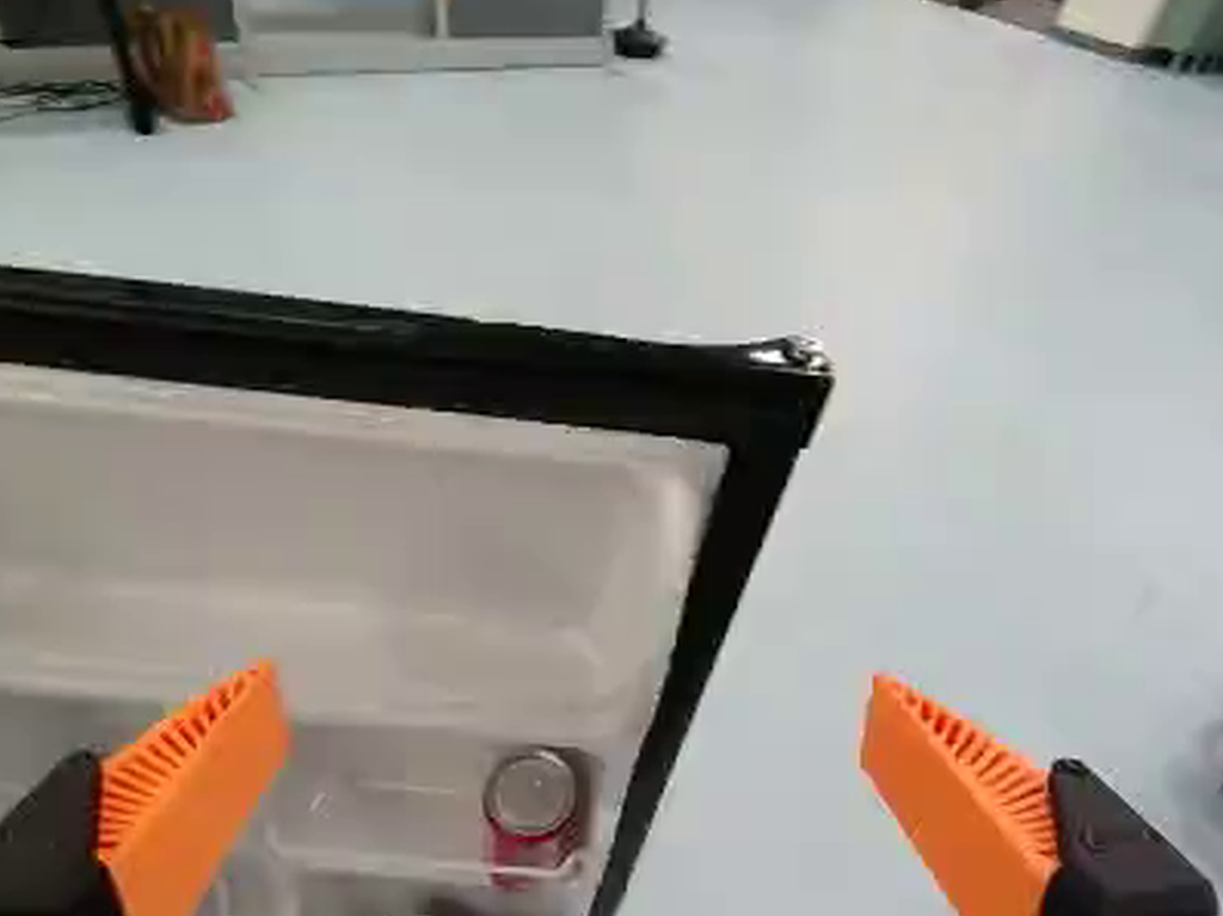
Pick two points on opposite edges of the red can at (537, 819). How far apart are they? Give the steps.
True size ≈ 5.4 cm
Edge pixels: (487, 819), (579, 819)
Apparent size = 579 − 487 = 92 px
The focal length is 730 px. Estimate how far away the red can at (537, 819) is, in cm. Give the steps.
Distance = focal length × true size ÷ apparent size = 730 × 5.4 ÷ 92 = 42.8 cm
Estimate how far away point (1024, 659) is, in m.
1.236
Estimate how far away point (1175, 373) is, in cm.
201.6
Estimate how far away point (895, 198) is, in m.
2.766
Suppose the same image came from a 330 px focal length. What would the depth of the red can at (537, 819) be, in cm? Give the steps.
Distance = focal length × true size ÷ apparent size = 330 × 5.4 ÷ 92 = 19.4 cm
